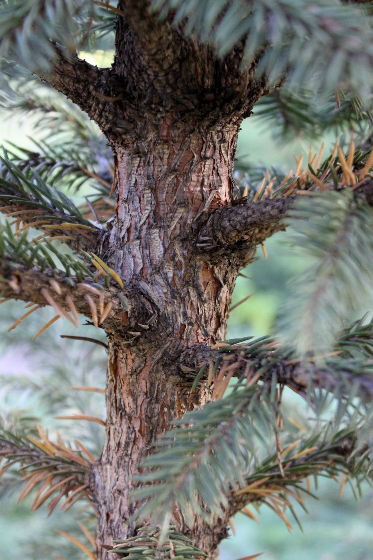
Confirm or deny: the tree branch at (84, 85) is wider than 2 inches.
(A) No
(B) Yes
A
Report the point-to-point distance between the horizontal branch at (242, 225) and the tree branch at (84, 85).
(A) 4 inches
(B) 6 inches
A
